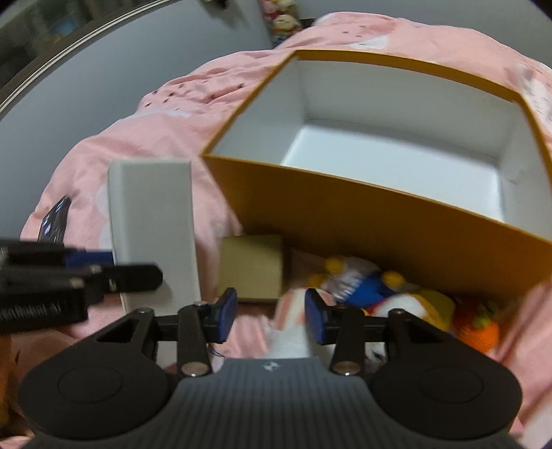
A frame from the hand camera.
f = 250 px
the spot at (145,91) depth ... 1097 mm
straight-line distance the spot at (243,153) to the spot at (252,323) ... 163 mm
line length the spot at (328,231) to the spot at (143,254) ... 137 mm
nearer to lens (the spot at (397,261) / the spot at (243,153)) ... the spot at (397,261)
